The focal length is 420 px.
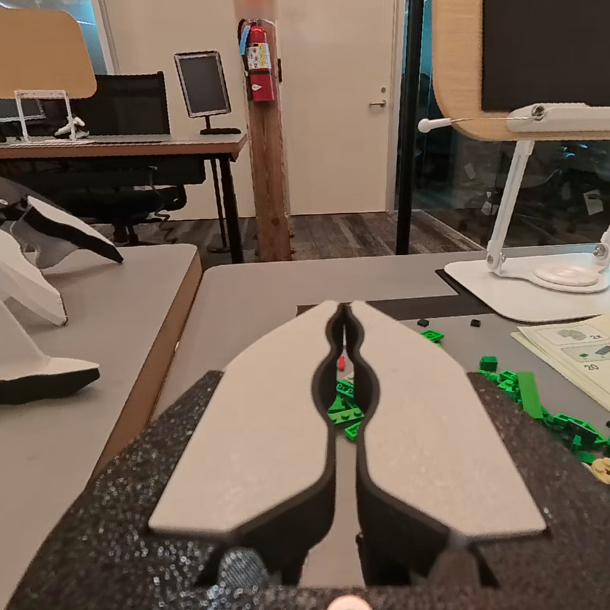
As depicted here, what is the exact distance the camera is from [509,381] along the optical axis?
261 mm

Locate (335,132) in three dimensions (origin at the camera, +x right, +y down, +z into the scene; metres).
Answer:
(0.295, -1.464, 3.677)

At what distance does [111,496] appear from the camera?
69mm

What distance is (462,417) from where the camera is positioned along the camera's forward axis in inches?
3.15

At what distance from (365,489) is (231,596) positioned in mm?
27

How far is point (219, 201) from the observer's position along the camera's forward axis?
290.4cm

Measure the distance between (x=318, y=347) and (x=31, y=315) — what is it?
12.57 inches

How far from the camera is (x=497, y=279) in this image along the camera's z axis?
0.45m

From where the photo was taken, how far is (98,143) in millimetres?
1498

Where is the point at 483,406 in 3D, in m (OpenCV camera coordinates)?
(0.038, 0.021, 0.082)

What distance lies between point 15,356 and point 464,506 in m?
0.25

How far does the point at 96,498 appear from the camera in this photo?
69mm

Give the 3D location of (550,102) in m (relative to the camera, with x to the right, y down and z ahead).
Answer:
(0.207, -0.168, 0.340)

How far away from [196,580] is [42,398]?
0.22 m

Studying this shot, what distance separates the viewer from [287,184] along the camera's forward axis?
3.84 metres

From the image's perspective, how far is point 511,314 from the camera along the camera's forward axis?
364mm

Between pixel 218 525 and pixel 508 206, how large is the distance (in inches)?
16.87
